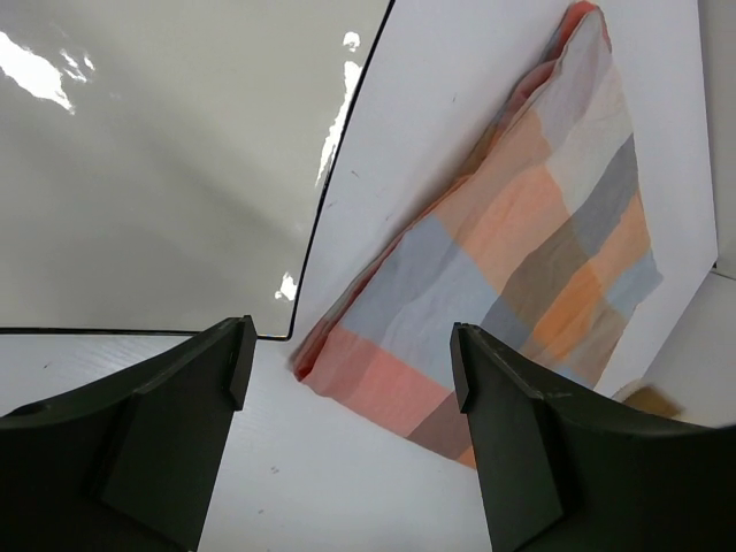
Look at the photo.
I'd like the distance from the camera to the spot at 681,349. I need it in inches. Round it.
Around 36 in
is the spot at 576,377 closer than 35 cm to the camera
Nope
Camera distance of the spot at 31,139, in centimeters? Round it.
Around 19 cm
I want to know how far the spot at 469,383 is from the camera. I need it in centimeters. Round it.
Around 14 cm
